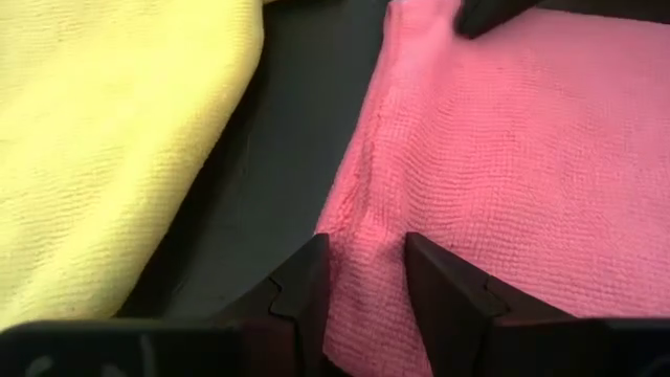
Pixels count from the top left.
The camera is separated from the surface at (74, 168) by 11 cm.
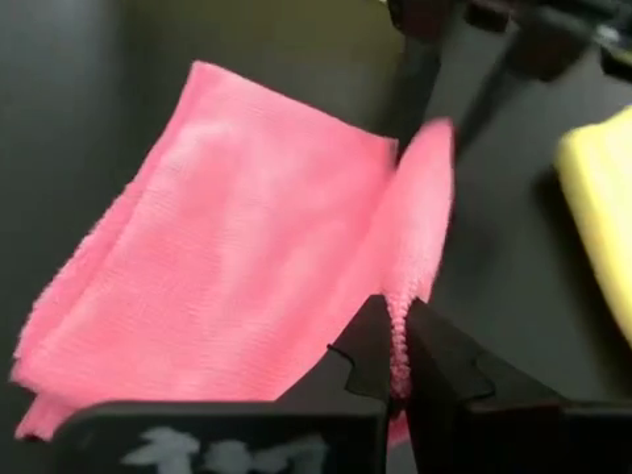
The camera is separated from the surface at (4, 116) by 19 cm.
